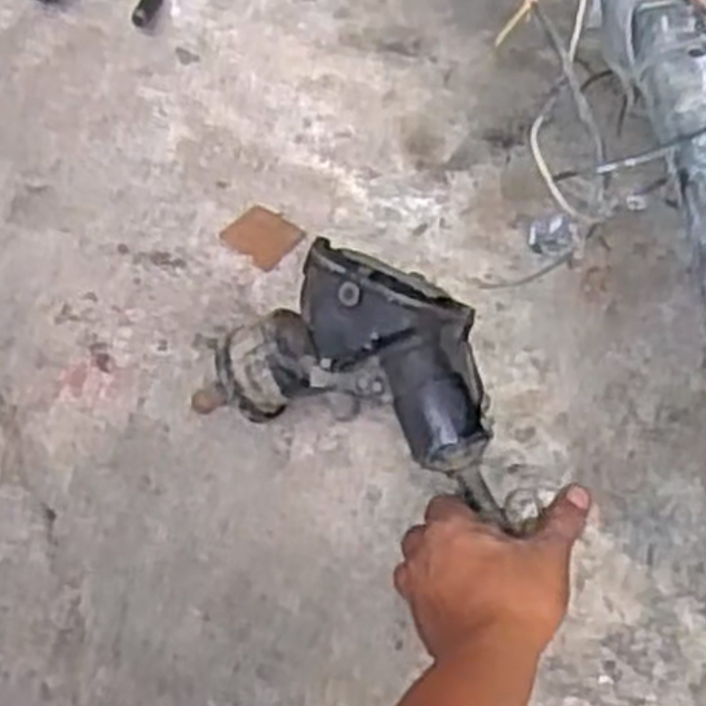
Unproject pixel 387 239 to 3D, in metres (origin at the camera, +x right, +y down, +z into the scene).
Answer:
(0.027, -0.089, 0.896)

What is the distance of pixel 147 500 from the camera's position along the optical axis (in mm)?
745

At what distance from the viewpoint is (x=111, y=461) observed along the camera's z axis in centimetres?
76.1

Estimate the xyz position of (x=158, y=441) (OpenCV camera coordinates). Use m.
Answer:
(-0.135, 0.061, 0.766)

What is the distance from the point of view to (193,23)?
1037 millimetres

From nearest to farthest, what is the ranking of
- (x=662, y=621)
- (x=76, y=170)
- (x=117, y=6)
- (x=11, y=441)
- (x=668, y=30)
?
(x=668, y=30) → (x=662, y=621) → (x=11, y=441) → (x=76, y=170) → (x=117, y=6)

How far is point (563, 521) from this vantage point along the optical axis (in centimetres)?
62.2

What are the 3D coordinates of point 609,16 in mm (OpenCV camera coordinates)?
(127, -166, 577)

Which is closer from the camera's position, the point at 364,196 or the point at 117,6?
the point at 364,196

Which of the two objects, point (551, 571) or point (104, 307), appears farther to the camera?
point (104, 307)

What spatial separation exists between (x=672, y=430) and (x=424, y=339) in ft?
0.77

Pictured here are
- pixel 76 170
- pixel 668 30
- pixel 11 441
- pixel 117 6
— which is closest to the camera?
pixel 668 30

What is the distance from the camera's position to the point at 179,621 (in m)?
0.70

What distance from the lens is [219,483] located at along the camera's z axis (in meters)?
0.75

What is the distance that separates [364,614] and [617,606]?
0.536 feet

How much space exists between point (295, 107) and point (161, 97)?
117mm

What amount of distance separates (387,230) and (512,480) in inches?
9.39

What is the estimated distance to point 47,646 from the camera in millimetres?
715

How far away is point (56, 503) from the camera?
2.511 feet

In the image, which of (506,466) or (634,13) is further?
(506,466)

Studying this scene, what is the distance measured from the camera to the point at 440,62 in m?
1.02

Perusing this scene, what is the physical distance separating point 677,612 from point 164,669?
32.9 centimetres

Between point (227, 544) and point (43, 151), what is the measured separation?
0.40 m
